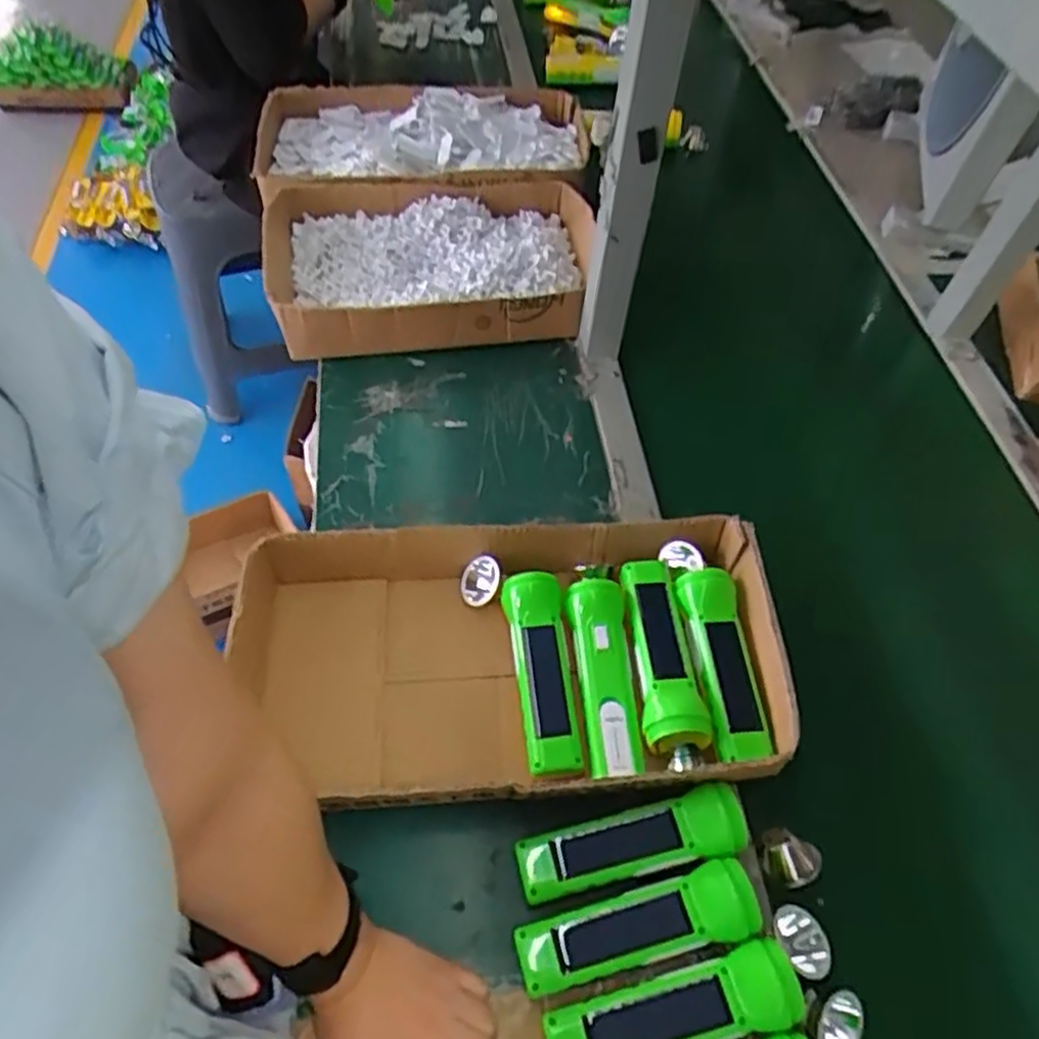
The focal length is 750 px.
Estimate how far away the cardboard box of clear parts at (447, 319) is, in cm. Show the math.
Edges: (262, 268), (589, 264)
Actual size ~ 39.5 cm
Size in the image = sqrt((589 - 262)**2 + (268 - 264)**2) = 327 px
Depth = focal length * actual size / size in the image = 750 * 39.5 / 327 = 90.6 cm
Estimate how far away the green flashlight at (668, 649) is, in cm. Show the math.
Edges: (642, 560), (670, 754)
Actual size ~ 16.0 cm
Size in the image = sqrt((670 - 642)**2 + (754 - 560)**2) = 196 px
Depth = focal length * actual size / size in the image = 750 * 16.0 / 196 = 61.2 cm
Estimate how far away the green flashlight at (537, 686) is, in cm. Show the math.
Edges: (527, 572), (555, 776)
Actual size ~ 16.9 cm
Size in the image = sqrt((555 - 527)**2 + (776 - 572)**2) = 206 px
Depth = focal length * actual size / size in the image = 750 * 16.9 / 206 = 61.5 cm
